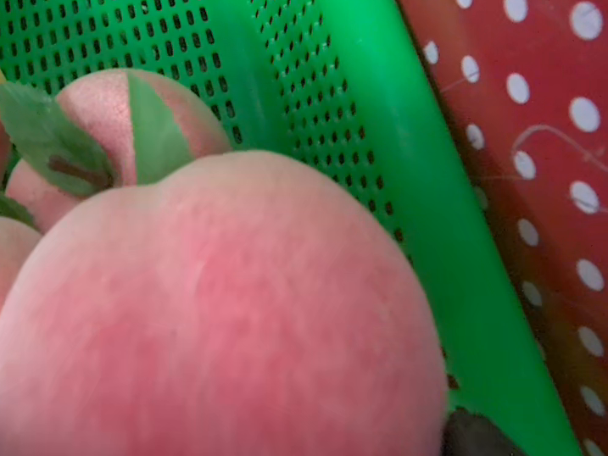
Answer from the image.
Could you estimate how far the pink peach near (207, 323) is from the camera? 0.084 m
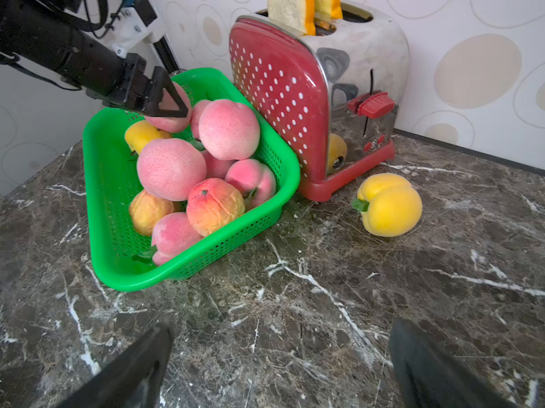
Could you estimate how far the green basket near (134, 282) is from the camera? 0.245 m
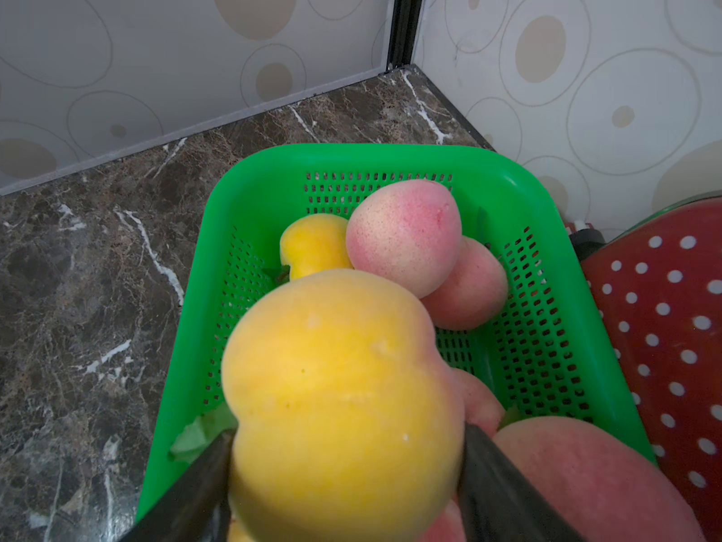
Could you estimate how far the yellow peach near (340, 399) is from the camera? 0.074 m
